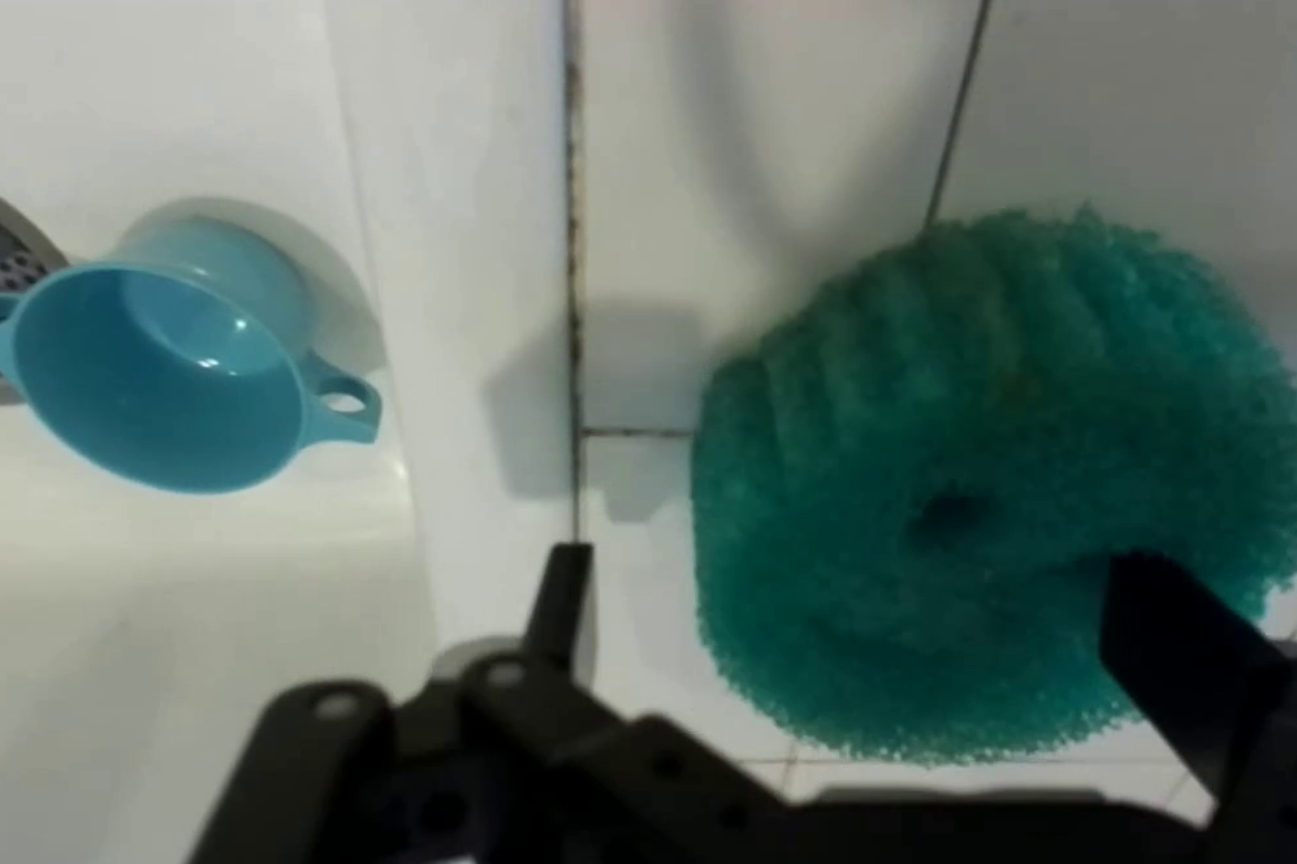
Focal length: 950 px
Input: Could you tell me the width of the green scrubber near (1010, 441)?
Output: about 3.8 inches
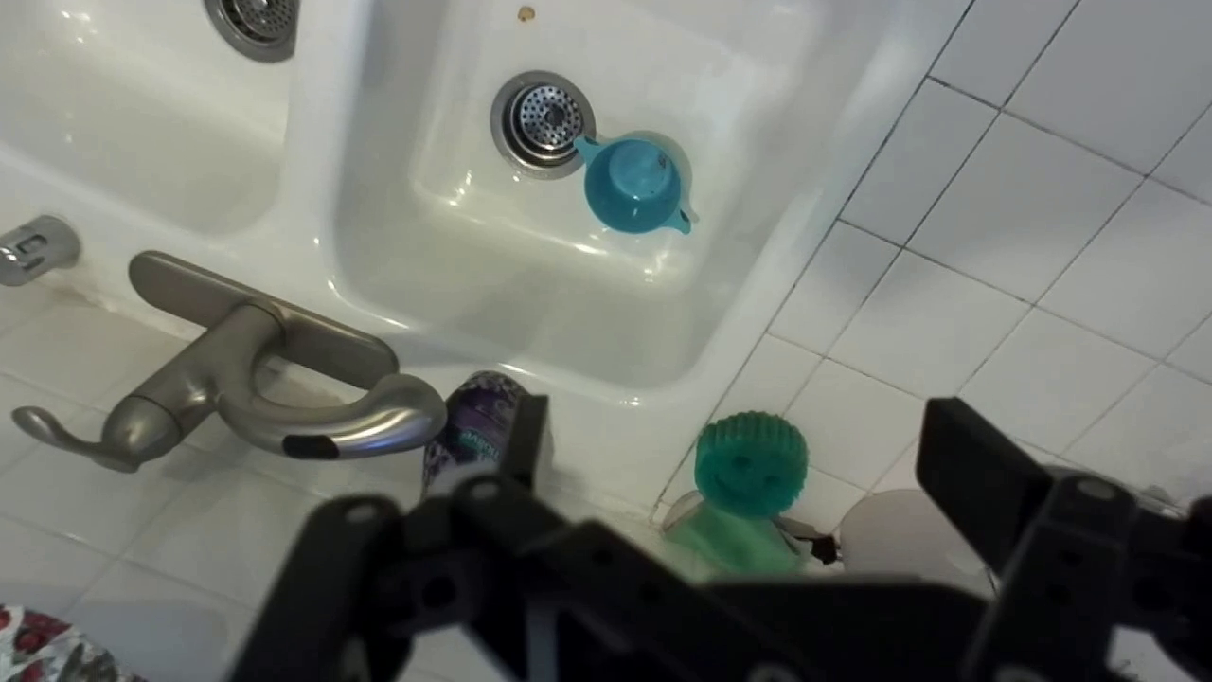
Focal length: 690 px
Input: Could you tell me the width of the green sponge near (751, 467)?
Output: about 3.8 inches
